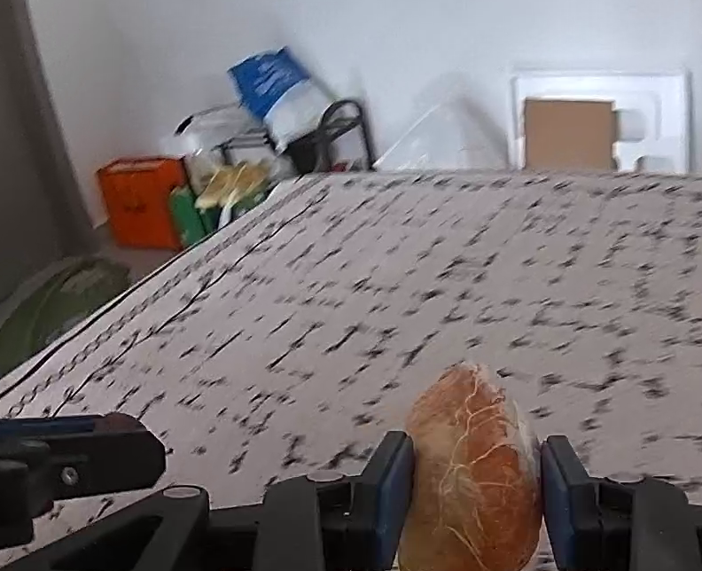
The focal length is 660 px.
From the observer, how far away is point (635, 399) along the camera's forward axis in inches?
9.37

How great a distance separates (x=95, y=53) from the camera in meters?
2.430

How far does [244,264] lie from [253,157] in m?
1.698

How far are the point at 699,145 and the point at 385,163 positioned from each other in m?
0.813

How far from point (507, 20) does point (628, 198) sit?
1363 millimetres

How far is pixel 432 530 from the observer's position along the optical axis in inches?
4.87

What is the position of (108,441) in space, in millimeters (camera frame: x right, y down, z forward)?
(-73, 45, 183)

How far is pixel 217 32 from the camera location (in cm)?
209.4

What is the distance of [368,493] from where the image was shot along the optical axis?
105 millimetres

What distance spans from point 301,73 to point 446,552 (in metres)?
1.984

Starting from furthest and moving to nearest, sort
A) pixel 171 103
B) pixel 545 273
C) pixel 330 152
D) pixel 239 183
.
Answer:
pixel 171 103
pixel 239 183
pixel 330 152
pixel 545 273

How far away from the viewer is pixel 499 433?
0.133m

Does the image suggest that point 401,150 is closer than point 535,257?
No

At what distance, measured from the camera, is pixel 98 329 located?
412 mm

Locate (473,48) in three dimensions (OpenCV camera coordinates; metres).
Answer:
(0.312, -0.638, 1.676)

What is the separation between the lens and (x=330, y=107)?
181.1 centimetres

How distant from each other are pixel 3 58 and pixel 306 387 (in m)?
2.642

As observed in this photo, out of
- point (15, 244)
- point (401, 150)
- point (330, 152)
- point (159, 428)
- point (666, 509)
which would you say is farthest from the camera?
point (15, 244)

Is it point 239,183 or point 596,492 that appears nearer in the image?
point 596,492

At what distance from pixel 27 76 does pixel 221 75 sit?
92.2 cm

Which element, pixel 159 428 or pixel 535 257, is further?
pixel 535 257

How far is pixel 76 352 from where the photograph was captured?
390mm

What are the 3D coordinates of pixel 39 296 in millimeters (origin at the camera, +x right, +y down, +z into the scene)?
(-1268, 41, 2464)
